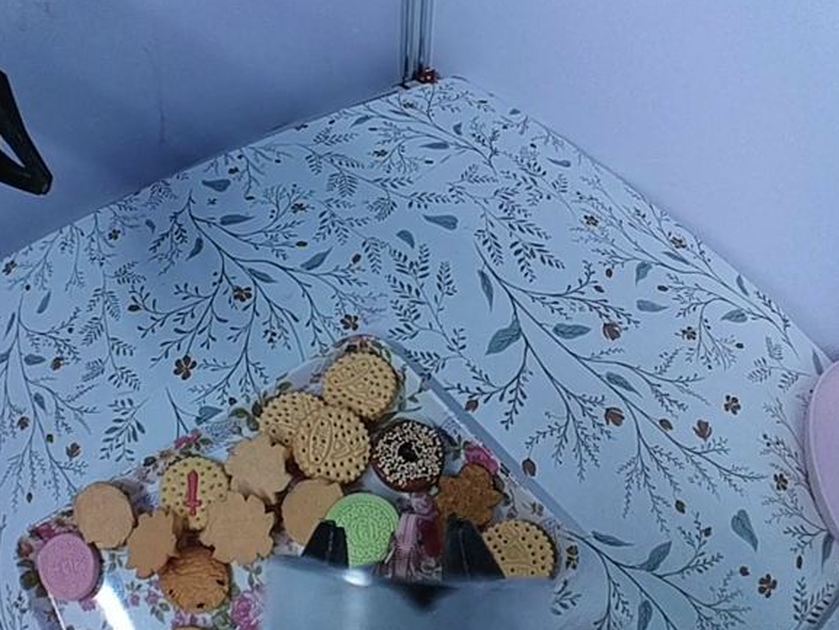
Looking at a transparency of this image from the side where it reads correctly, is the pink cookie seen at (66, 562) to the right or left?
left
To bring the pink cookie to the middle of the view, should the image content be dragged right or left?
right
